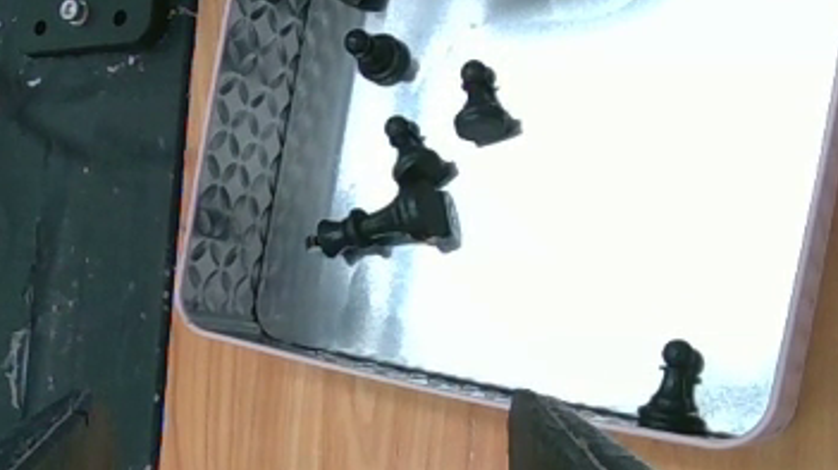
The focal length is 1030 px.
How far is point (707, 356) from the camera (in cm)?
28.2
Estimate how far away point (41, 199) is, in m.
0.404
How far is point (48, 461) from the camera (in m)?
0.115
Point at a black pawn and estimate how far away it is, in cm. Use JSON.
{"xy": [672, 392], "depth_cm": 28.2}
